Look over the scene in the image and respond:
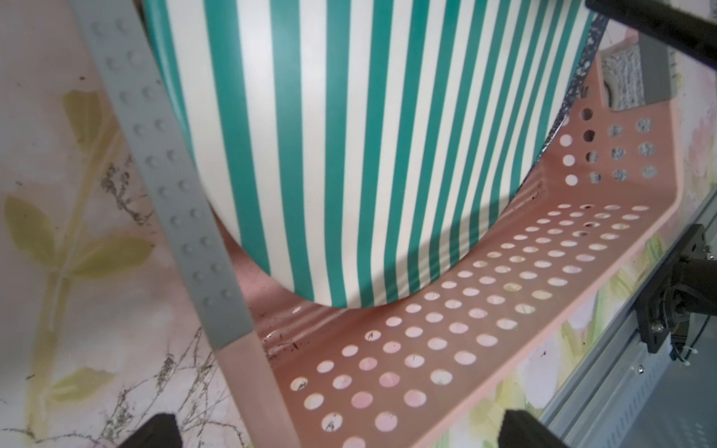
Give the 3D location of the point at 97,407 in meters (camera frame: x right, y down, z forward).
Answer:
(-0.107, 0.071, 0.130)

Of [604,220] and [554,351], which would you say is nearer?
[604,220]

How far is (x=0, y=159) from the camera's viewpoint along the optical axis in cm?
11.6

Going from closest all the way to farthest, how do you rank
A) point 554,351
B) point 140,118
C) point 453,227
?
point 140,118
point 453,227
point 554,351

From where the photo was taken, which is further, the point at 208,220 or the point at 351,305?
the point at 351,305

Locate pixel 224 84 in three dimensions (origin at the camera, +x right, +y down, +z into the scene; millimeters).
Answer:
(-40, -38, 100)

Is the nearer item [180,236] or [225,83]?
[180,236]

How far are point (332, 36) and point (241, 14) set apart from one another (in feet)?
0.104

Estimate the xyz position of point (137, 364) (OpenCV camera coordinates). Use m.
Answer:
(-0.094, 0.056, 0.138)

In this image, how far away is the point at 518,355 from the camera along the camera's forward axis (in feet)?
0.476

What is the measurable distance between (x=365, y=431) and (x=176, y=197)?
9.7cm

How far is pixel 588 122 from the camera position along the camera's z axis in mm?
257

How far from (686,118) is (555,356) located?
36.9cm

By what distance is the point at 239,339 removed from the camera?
8.1 cm

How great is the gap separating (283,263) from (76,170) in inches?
3.40

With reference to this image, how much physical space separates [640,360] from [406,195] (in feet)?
1.348

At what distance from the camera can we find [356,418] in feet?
0.406

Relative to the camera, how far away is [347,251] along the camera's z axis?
0.157 m

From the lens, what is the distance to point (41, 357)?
121 mm

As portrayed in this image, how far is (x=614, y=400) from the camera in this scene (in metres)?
0.370

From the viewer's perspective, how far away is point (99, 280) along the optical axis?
0.131m

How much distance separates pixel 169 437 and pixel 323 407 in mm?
59

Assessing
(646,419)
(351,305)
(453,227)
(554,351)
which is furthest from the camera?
(646,419)
